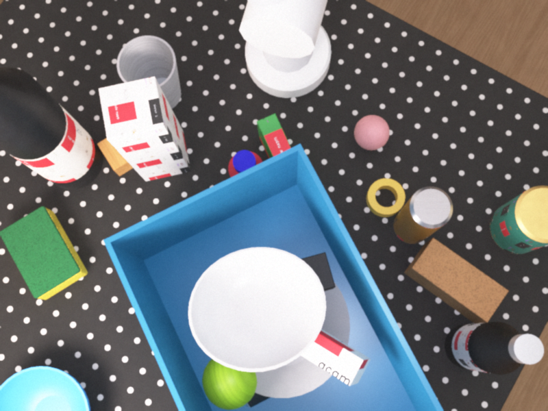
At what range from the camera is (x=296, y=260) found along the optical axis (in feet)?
2.45

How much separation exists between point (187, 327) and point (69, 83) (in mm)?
416

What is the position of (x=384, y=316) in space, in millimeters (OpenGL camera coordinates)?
(128, -128, -716)

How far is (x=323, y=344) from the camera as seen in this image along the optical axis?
72.7 centimetres

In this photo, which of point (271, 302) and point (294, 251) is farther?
point (294, 251)

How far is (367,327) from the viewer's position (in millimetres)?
863

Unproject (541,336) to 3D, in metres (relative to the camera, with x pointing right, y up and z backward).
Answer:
(0.675, -0.331, -1.568)

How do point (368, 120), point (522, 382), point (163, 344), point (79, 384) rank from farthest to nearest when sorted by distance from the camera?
point (522, 382), point (368, 120), point (79, 384), point (163, 344)

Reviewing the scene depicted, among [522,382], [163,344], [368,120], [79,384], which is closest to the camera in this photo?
[163,344]

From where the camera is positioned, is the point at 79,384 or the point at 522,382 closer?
the point at 79,384

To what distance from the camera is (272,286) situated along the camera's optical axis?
2.508 ft

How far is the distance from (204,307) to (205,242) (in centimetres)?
17.1

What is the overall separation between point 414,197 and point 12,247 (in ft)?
1.81

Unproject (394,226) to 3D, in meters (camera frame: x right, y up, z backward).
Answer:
(0.171, -0.030, -0.885)

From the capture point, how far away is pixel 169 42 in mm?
966

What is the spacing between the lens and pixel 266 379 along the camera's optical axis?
0.79m

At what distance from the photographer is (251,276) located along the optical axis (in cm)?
76.8

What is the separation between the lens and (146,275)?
859mm

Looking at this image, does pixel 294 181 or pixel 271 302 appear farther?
pixel 294 181

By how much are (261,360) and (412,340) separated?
26.0 cm

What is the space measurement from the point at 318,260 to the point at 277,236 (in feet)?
0.47

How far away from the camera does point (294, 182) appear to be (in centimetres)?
89.2

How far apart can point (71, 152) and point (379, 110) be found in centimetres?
44.6
